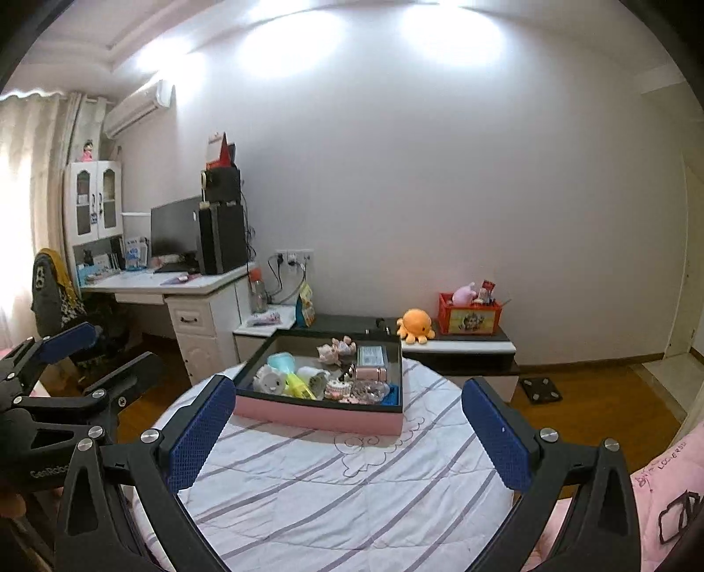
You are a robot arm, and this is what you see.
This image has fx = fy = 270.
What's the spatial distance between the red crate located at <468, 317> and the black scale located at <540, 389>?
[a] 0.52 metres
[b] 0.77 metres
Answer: [b] 0.77 metres
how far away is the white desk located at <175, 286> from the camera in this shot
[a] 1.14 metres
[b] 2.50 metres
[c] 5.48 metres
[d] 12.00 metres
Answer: [a] 1.14 metres
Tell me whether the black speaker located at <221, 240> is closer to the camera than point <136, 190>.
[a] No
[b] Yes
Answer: [b] Yes
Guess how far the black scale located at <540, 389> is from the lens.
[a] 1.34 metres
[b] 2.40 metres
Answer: [a] 1.34 metres
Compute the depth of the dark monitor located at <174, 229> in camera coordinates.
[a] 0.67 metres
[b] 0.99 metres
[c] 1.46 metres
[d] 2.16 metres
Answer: [c] 1.46 metres
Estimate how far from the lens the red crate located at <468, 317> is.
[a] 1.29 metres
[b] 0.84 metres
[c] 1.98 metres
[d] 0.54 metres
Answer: [a] 1.29 metres
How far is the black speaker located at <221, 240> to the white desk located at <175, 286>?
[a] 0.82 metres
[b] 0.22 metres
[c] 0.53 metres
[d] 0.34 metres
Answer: [d] 0.34 metres
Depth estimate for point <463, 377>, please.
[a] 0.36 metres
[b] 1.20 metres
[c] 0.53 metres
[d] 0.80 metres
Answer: [b] 1.20 metres
